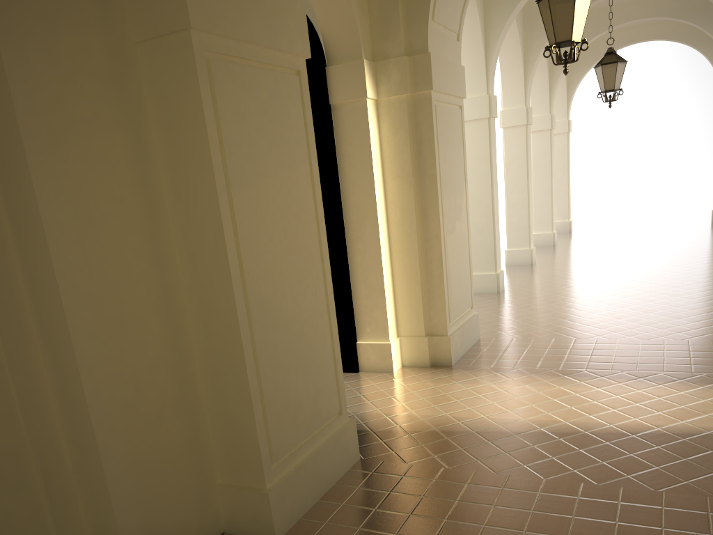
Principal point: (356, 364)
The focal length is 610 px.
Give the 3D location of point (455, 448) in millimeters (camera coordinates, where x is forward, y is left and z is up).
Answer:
(5942, -960, -813)

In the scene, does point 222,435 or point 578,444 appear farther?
point 578,444

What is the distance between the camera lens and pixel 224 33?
3980mm

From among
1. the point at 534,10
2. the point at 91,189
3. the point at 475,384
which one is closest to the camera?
the point at 91,189

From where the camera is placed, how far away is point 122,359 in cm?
392

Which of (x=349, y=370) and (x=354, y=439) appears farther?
(x=349, y=370)

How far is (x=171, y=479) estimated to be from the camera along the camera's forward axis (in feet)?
14.3

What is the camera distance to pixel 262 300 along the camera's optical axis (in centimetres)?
450

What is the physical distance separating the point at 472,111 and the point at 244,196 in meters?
9.49

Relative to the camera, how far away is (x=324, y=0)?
7189 millimetres

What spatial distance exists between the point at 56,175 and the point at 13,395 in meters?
1.31

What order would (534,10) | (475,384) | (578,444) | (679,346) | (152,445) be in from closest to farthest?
(152,445) < (578,444) < (475,384) < (679,346) < (534,10)

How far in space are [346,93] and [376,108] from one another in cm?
45

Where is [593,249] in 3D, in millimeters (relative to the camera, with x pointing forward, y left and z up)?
(18069, -7026, 3430)

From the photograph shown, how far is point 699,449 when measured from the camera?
5.37 meters

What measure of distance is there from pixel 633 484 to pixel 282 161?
379 cm

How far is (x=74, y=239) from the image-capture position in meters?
3.57

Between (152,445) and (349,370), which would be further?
(349,370)

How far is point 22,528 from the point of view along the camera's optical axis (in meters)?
3.70

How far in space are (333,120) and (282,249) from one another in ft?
12.6

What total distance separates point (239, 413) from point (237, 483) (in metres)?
0.61

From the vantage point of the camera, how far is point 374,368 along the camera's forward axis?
8.60 metres

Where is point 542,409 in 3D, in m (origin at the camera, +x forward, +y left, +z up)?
(6.64, -2.02, -0.49)
